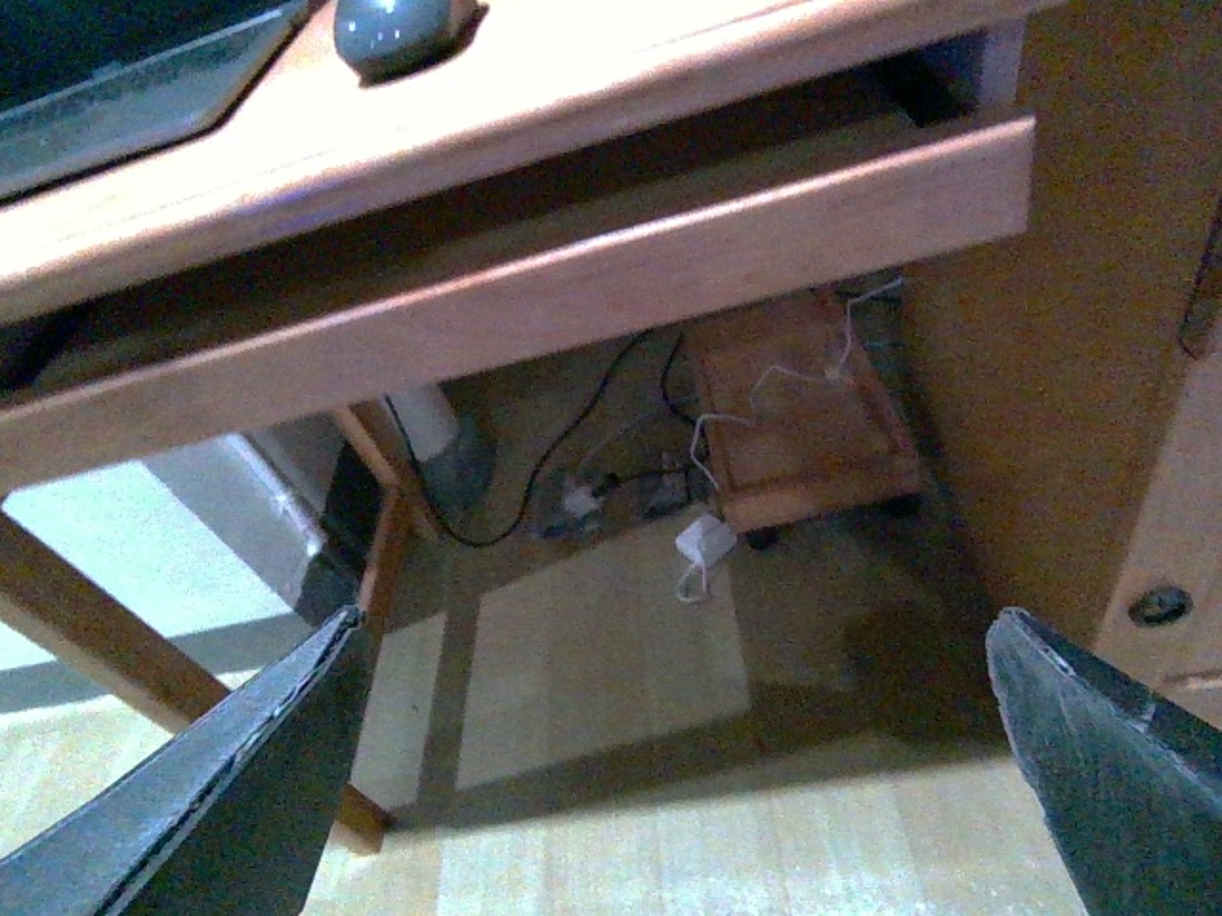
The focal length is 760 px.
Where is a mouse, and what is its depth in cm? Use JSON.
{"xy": [384, 37], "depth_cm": 36.0}
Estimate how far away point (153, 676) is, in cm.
69.5
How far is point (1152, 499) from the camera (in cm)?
48.7
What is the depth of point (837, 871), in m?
0.803
